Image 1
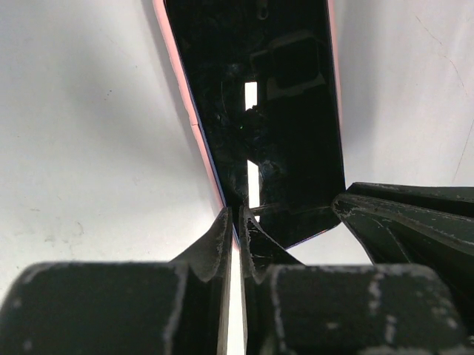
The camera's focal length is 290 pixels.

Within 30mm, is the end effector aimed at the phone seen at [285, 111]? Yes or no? No.
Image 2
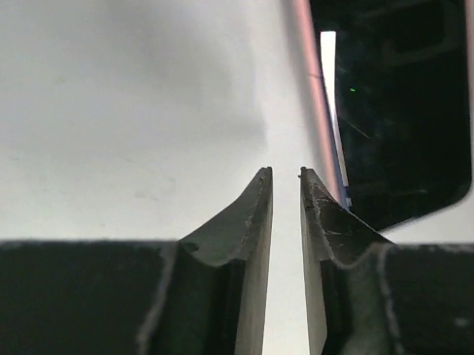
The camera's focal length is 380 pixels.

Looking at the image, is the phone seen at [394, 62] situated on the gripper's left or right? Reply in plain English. Measured against the claw, the phone seen at [394, 62] lies right.
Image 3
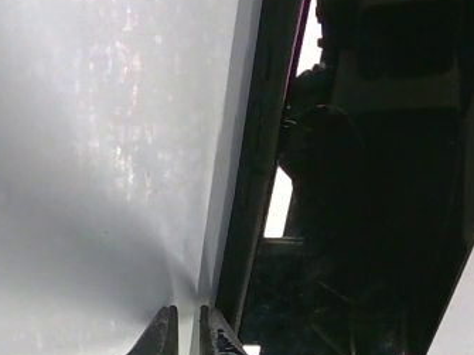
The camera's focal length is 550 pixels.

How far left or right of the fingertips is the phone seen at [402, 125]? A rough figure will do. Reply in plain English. Lining my fingers up with the phone seen at [402, 125] takes a sideways move of 54mm to the right.
